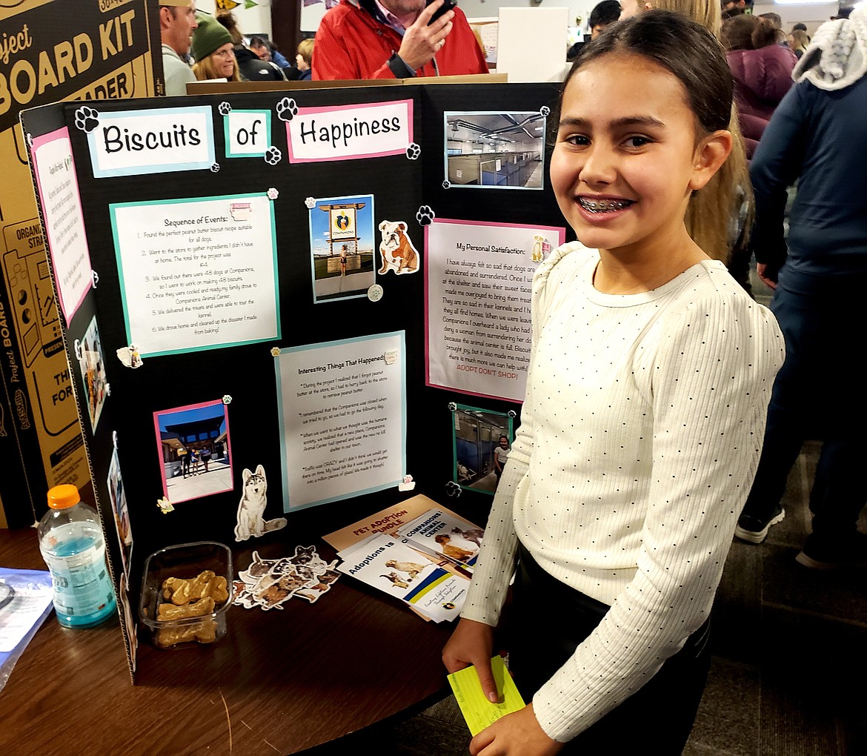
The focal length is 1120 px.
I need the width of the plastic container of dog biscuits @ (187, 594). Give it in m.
0.117
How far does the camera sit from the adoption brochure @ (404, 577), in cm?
150.5
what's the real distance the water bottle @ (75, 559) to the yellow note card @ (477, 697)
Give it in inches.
20.6
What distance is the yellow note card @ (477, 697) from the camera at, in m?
1.336
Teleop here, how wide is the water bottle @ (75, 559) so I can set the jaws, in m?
0.074
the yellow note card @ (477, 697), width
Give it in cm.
8.2
